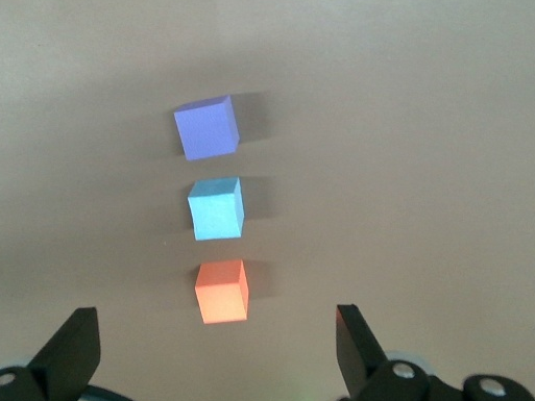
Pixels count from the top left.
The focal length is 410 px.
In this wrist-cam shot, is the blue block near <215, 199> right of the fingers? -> Nope.
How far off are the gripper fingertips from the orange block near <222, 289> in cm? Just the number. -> 39.8
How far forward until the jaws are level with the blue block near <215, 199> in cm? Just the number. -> 33.8
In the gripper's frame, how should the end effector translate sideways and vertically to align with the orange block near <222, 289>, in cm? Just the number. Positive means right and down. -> [-1.5, 15.2]
